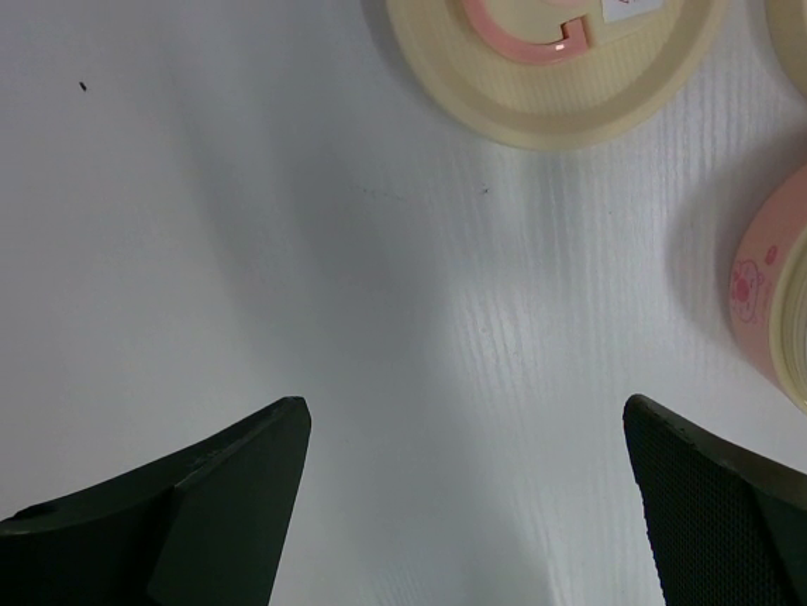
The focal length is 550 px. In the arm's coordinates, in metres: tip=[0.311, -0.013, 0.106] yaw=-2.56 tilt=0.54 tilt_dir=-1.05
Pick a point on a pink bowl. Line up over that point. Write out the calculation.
Pink bowl: at (768, 282)
Going straight down, the gripper lands at: (455, 315)
Error right in the image ≈ 0.114 m
Error up in the image ≈ 0.020 m
Image right, in the arm's axes = (cos(yaw), sin(yaw)) = (cos(-2.56), sin(-2.56)) = (-0.836, -0.549)
Image up, in the arm's axes = (-sin(yaw), cos(yaw)) = (0.549, -0.836)
Move = error right × image right + error up × image up = 0.114 × (-0.836, -0.549) + 0.020 × (0.549, -0.836) = (-0.084, -0.079) m
Target = tip + move = (0.311, -0.013) + (-0.084, -0.079) = (0.227, -0.092) m
Distance to move = √((-0.084)² + (-0.079)²) = 0.115 m
Lined up already (within 0.02 m)? 0.115 ≥ 0.02, so no
